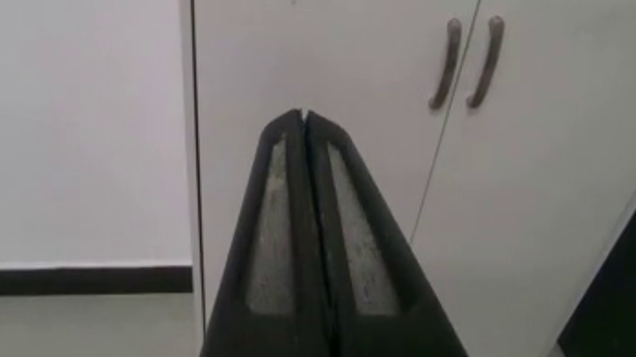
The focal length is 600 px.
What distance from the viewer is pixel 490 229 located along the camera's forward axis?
2.178 ft

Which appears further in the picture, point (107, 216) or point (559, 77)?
point (107, 216)

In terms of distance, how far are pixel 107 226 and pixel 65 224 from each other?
6.5cm

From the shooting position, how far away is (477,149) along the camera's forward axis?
582 millimetres

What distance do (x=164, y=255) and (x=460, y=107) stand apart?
0.61 m

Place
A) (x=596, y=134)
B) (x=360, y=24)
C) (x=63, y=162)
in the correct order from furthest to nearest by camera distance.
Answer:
(x=63, y=162)
(x=596, y=134)
(x=360, y=24)

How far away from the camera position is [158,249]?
3.198 feet

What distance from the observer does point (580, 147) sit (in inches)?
23.70

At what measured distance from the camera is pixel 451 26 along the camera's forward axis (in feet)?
1.59

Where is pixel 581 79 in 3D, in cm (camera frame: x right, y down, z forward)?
(22.7, -8.6, 54.5)

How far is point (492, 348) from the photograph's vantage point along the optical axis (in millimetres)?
836

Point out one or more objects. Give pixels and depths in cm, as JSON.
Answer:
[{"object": "white cabinet", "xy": [475, 96], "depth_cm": 53.3}]

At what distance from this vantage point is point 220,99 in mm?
493

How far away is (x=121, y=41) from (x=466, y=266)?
0.49 metres

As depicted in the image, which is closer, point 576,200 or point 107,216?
point 576,200

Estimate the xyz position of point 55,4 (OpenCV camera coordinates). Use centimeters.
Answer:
(-31.1, -20.6, 67.8)

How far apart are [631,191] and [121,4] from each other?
23.43 inches

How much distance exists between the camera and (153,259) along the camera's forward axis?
0.98 m
